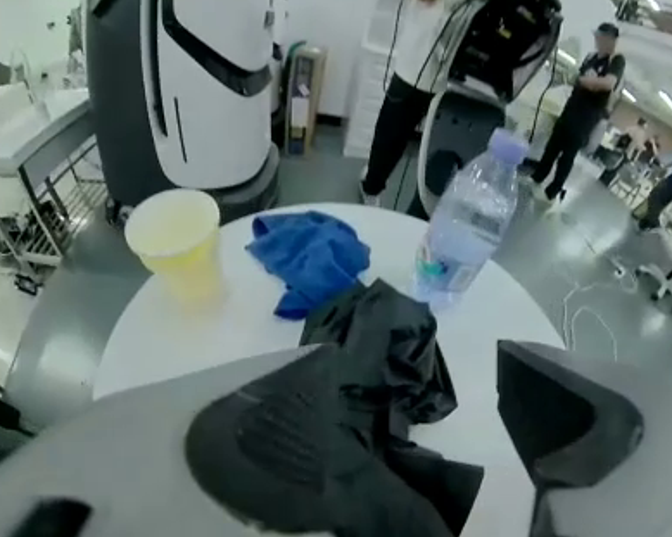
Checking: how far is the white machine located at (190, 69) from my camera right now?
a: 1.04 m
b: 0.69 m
b
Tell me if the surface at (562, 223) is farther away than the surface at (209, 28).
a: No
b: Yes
b
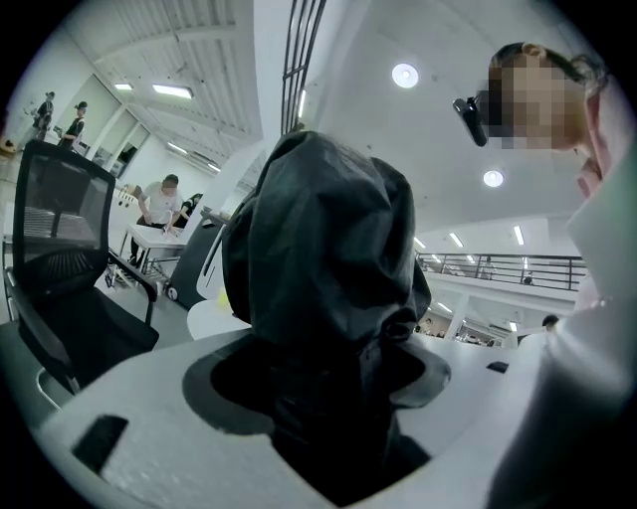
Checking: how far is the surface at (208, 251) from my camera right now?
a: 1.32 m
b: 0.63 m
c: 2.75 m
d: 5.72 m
a
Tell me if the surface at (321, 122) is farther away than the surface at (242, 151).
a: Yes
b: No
a
